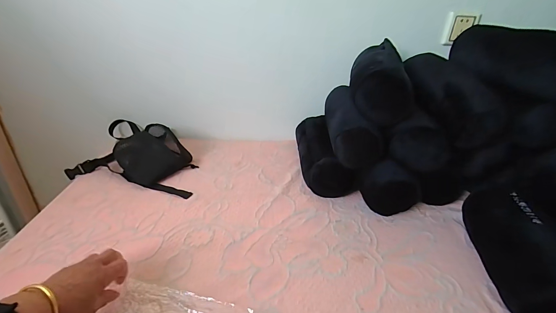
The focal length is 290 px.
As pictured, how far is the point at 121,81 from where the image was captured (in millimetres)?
1054

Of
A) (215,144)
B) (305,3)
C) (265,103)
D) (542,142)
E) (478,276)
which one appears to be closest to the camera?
(478,276)

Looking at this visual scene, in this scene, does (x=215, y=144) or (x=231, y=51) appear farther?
(x=231, y=51)

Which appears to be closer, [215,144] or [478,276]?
[478,276]

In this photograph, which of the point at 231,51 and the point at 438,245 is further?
the point at 231,51

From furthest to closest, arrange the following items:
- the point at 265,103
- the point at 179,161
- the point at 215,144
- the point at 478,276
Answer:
the point at 265,103 > the point at 215,144 > the point at 179,161 > the point at 478,276

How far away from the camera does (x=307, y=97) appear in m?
1.117

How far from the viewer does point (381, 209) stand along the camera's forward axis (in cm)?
63.0

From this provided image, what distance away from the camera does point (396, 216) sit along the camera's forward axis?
63.6 centimetres

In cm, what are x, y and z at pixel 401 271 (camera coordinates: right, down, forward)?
(21.7, 20.2, 50.3)

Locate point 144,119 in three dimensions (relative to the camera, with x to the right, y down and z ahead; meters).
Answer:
(-0.521, -0.144, 1.116)

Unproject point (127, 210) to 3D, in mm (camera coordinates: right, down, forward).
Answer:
(-318, 113, 605)

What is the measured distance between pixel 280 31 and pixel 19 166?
1.008 m

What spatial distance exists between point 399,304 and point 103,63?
1.129m

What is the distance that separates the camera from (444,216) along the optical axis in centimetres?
63.8

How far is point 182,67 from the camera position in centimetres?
109.2

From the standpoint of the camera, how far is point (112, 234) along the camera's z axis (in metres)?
0.539

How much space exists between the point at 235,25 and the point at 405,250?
0.928m

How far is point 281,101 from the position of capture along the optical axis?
1156mm

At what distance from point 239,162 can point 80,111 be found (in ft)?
2.156

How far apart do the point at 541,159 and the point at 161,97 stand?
114.1cm

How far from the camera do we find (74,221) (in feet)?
1.863

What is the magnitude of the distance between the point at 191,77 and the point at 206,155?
1.429 feet
